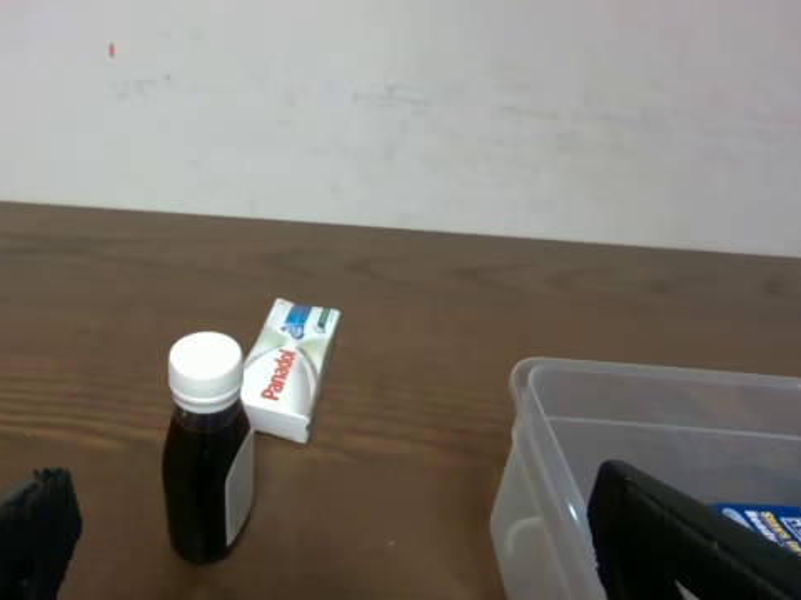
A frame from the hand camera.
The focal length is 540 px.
(1) how wide the white cap is (millimetres)?
Solution: Roughly 29 mm.
(2) Would a 20 mm slot accommodate the bottle widthwise? (Y/N)
Solution: N
(3) The small box at (292, 347) or the bottle: which one is farther away from the camera?
Solution: That would be the small box.
